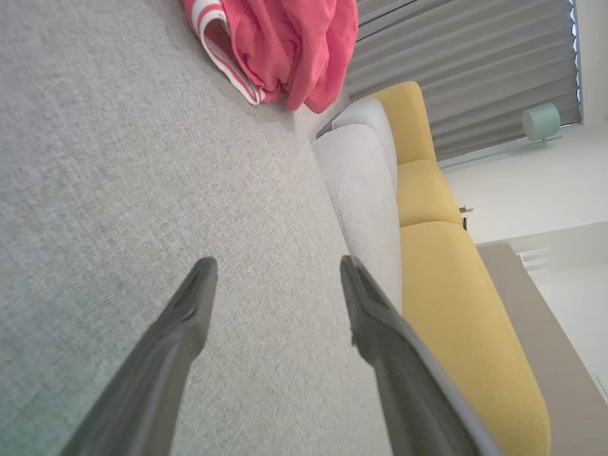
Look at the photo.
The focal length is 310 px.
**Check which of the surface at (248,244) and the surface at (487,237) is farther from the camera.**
the surface at (487,237)

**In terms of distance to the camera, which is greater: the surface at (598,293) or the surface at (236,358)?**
the surface at (598,293)

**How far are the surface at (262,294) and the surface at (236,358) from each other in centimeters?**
4.3 cm

